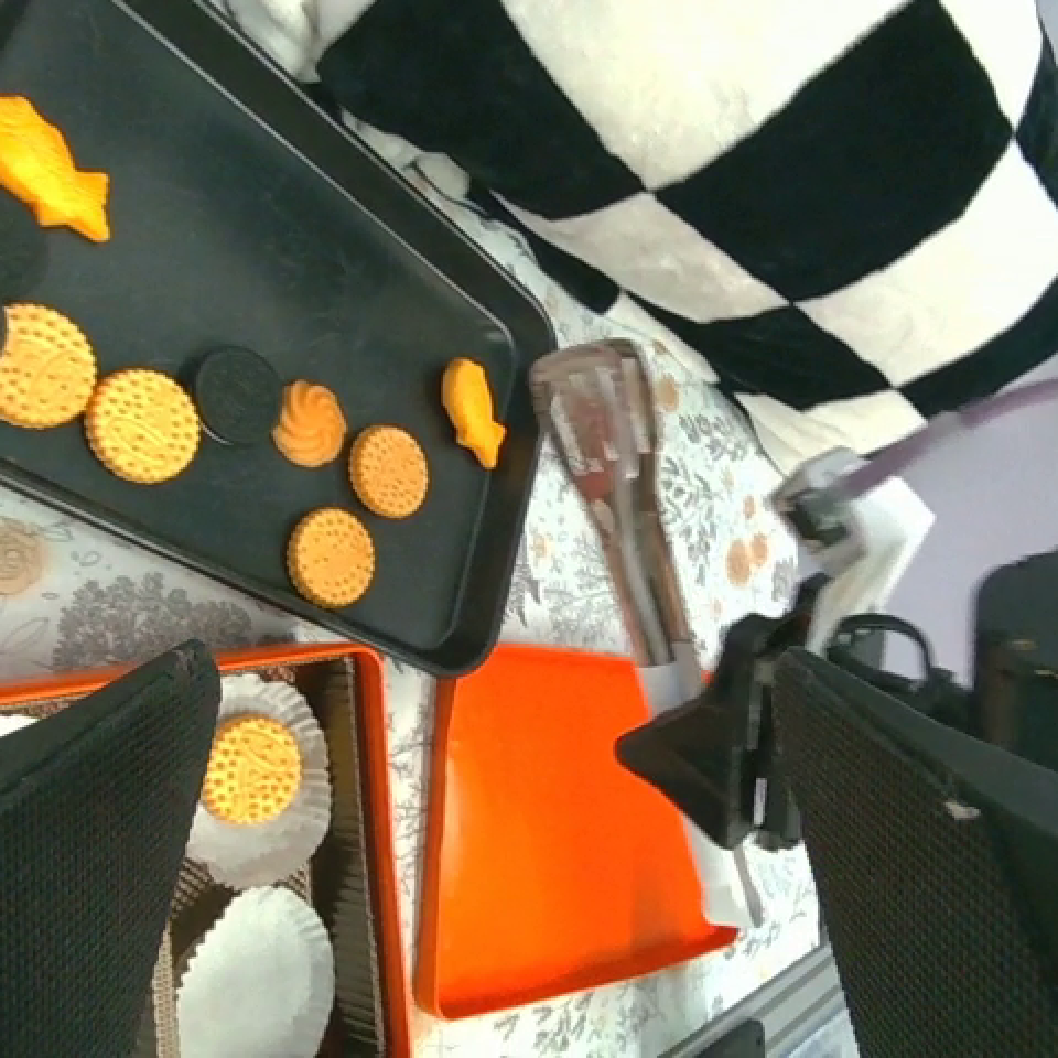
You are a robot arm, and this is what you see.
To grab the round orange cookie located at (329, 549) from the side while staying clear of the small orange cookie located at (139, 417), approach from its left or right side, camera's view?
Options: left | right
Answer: right
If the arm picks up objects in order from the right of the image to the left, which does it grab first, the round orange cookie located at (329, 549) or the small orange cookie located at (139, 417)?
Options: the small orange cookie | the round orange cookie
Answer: the round orange cookie
